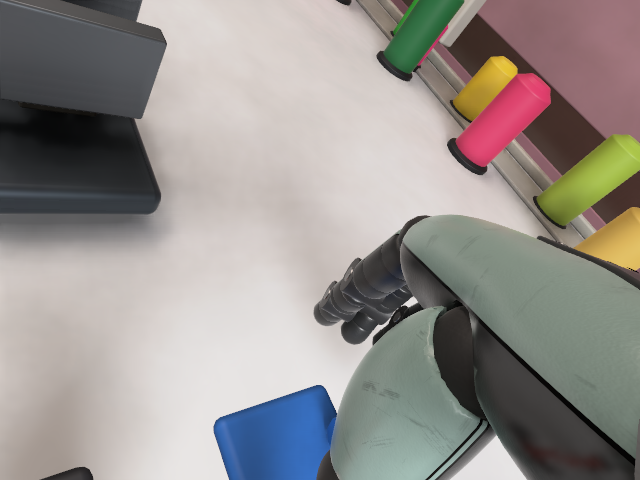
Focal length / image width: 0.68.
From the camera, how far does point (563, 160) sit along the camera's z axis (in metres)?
2.446

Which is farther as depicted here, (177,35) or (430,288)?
(177,35)

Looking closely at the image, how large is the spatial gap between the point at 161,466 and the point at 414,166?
2.182 ft

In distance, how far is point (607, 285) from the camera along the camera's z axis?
7.1 cm

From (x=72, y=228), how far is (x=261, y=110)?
36.2 cm

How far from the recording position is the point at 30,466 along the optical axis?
263 mm

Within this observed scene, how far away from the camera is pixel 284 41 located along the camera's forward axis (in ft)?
2.877

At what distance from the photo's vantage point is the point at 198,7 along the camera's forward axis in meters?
0.770

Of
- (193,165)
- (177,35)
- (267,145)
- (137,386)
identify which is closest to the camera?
(137,386)

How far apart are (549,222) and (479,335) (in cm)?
103.2

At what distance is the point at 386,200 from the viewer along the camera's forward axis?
689 millimetres

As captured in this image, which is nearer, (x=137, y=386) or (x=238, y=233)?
(x=137, y=386)

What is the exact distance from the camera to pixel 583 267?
7.8 cm

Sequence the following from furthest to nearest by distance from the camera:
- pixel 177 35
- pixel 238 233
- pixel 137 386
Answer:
pixel 177 35 → pixel 238 233 → pixel 137 386

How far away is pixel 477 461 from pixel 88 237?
42.9cm

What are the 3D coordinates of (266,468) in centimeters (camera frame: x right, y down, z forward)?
(-1.9, 8.3, 16.1)

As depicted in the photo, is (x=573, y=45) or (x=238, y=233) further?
(x=573, y=45)

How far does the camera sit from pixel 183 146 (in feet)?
1.698

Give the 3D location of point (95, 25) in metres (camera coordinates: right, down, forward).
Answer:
(-0.162, -0.155, 0.320)

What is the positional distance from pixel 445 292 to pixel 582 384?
0.040 metres

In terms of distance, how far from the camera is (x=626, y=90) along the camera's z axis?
154.4 cm

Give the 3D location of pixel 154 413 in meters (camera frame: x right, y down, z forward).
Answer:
(-0.118, 0.124, 0.317)

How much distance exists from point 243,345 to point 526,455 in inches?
13.63
